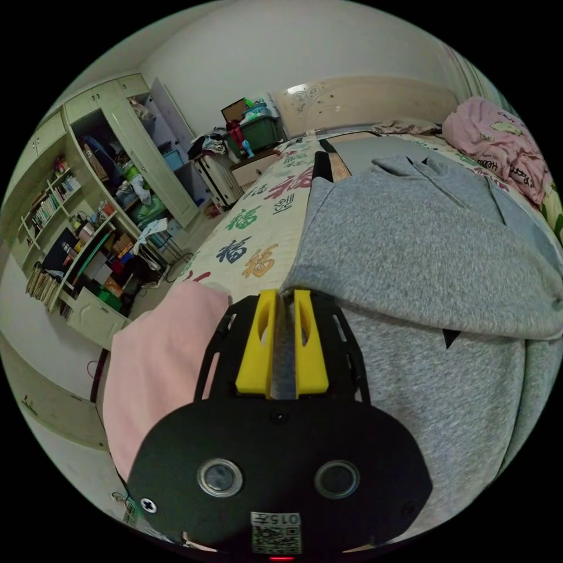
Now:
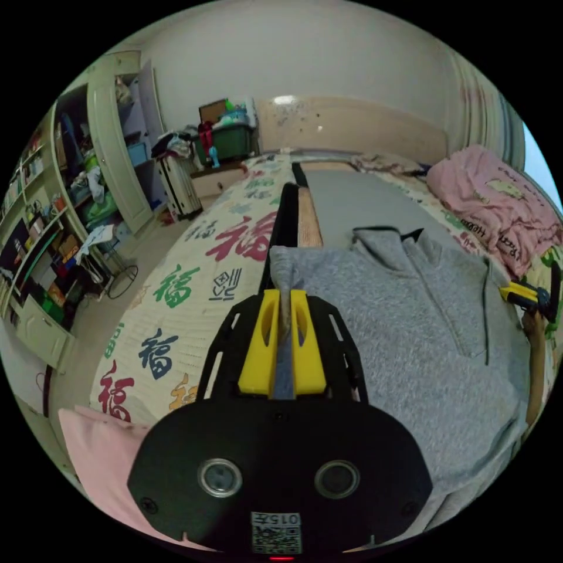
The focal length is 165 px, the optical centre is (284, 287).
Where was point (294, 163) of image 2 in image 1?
[321, 140]
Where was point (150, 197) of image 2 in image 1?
[193, 196]
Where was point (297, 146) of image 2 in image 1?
[320, 127]
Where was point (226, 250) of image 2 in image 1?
[279, 192]
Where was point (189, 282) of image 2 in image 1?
[254, 213]
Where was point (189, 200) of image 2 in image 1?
[231, 191]
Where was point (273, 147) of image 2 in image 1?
[299, 132]
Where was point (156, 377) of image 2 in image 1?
[231, 262]
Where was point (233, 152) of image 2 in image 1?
[263, 142]
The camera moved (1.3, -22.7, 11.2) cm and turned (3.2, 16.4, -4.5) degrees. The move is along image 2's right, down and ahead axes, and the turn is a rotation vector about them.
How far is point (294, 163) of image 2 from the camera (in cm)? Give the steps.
Match in image 1: (321, 140)
Lens distortion: too large to triangulate
Depth by eye ~ 123.2 cm
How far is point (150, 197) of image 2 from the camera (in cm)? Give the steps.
Match in image 1: (193, 196)
Lens distortion: too large to triangulate
Depth by eye ~ 207.2 cm
